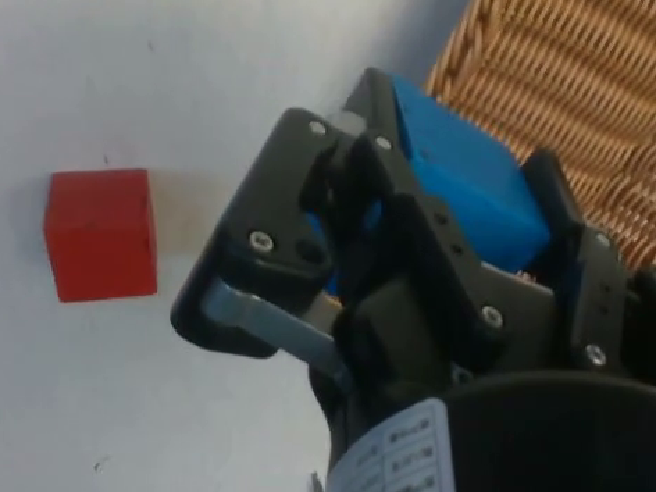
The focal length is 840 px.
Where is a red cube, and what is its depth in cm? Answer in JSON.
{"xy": [99, 217], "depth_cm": 41.6}
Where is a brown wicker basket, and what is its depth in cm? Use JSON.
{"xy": [623, 45], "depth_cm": 43.8}
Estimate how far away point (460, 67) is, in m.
0.377
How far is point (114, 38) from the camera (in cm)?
40.5
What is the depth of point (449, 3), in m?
0.423
